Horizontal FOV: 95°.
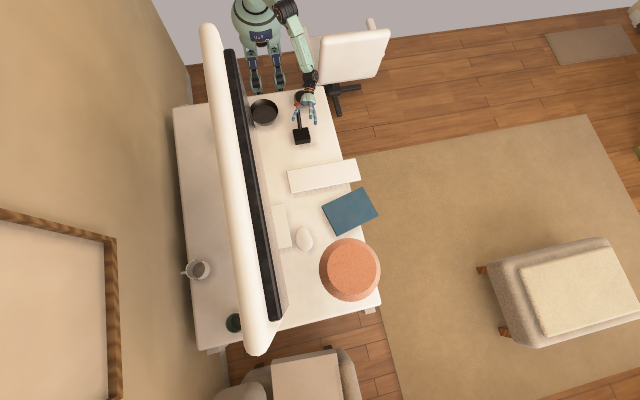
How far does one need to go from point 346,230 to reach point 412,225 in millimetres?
1055

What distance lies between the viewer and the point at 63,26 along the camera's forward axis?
1.05 metres

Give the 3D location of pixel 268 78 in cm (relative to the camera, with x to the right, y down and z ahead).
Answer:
(-50.2, -118.3, 286.4)

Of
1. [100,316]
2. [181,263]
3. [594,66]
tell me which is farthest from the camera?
[594,66]

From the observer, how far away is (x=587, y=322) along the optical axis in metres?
1.95

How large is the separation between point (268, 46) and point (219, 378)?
92.73 inches

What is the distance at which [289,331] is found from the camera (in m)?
2.24

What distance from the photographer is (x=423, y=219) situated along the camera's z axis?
8.356 ft

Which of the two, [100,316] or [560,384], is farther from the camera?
[560,384]

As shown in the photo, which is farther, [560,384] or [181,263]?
[560,384]

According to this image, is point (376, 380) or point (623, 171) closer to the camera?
point (376, 380)

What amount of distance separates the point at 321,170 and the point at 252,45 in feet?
3.55

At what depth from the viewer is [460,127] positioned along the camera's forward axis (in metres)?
2.86

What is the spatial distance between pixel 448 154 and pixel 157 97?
240.7cm

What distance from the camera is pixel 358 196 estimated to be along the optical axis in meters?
1.75

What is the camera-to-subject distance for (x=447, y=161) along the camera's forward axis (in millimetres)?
2722

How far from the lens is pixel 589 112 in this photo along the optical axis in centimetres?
301.6

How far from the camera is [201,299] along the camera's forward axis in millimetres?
1558

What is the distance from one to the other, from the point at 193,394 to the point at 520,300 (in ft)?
6.93

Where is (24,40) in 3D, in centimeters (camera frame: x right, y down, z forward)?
(-86.3, -46.6, 85.9)

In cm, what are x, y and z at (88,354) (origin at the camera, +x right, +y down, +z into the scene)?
(-66.5, 44.4, 84.4)

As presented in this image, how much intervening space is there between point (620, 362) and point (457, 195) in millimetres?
1779

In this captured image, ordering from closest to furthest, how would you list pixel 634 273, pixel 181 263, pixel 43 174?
pixel 43 174 < pixel 181 263 < pixel 634 273
